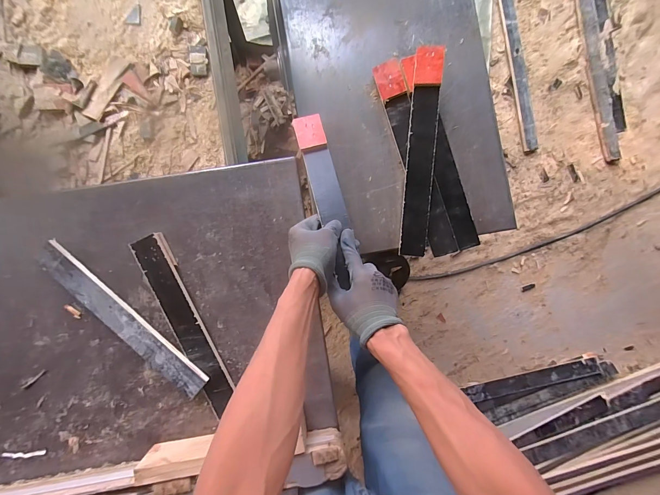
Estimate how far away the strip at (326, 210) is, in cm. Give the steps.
Opposite edges: (299, 117), (348, 289)
Actual size ≈ 30.6 cm
Size in the image = √((348 − 299)² + (289 − 117)²) = 179 px
Focal length ≈ 300 px
Depth = focal length × actual size ÷ size in the image = 300 × 30.6 ÷ 179 = 51.3 cm
